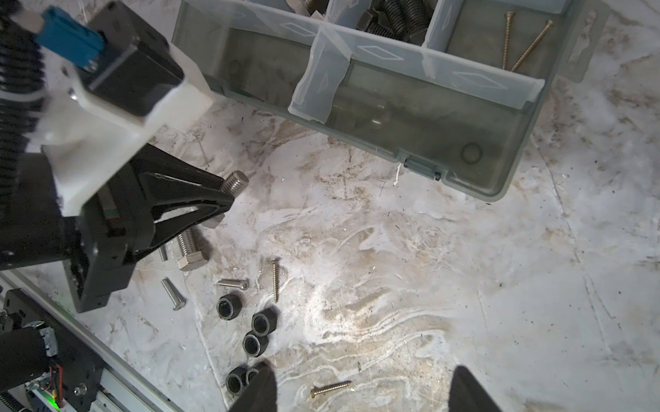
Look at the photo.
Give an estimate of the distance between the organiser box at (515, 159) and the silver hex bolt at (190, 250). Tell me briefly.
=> Around 12 inches.
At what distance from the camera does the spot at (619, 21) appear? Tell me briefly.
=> Roughly 7 inches.
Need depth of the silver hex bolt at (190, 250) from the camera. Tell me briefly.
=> Somewhere near 13 inches.
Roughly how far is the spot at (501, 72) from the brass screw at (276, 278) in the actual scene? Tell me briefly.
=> They're about 9 inches apart.
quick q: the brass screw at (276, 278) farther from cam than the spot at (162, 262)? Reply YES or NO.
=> NO.
